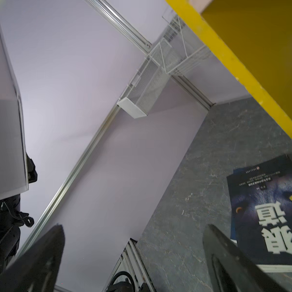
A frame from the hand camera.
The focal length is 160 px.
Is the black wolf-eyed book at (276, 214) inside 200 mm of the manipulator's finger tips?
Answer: no
